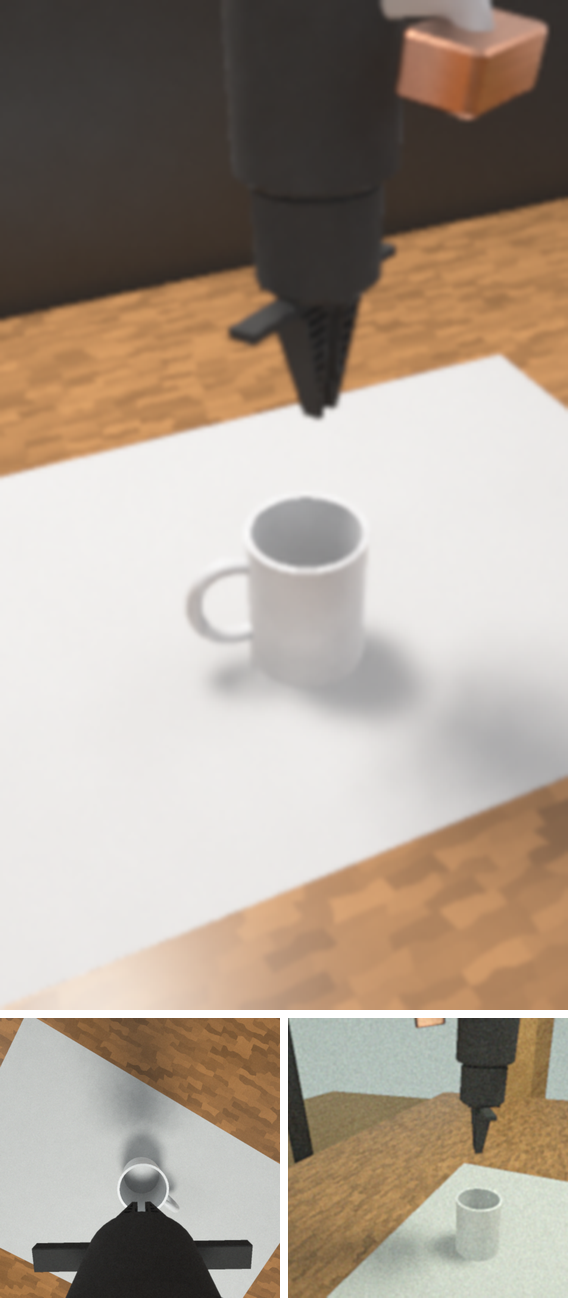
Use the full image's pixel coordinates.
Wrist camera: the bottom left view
**Depth reading at the spot at column 47, row 1049? Measure in inches.**
approximately 12.1 inches

**distance from camera to the mug at column 144, row 1185? Measure in inches.**
approximately 13.0 inches

**Tell me the distance from the viewpoint to the spot at column 272, row 1230. Measure in inches.**
approximately 13.7 inches

**What's the camera depth reading for the spot at column 163, row 1048? Measure in inches.**
approximately 12.2 inches

**Between the mug at column 144, row 1185 and the spot at column 210, row 1066, how far is it? Measure in inches.**
approximately 9.3 inches

**How far is the spot at column 65, row 1076 from where the picture was taken? Measure in inches.**
approximately 12.3 inches

**From this vantage point, how far off is the spot at column 11, row 1241? Measure in inches.**
approximately 13.4 inches

**Distance, the spot at column 65, row 1076 to the spot at column 272, row 1230? Measure in inches.**
approximately 18.5 inches

